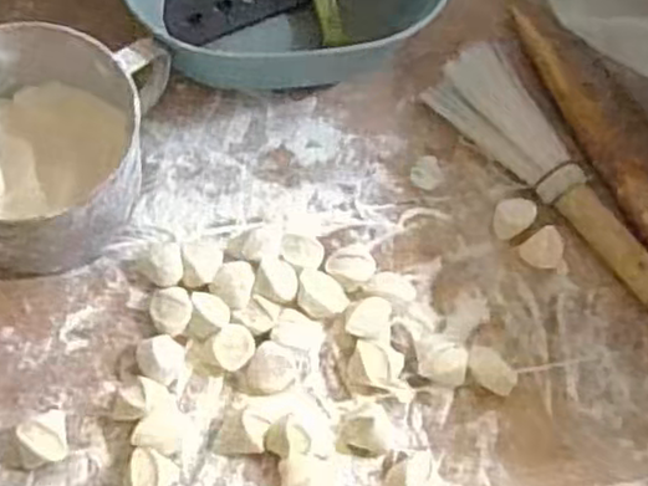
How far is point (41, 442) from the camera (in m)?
0.513
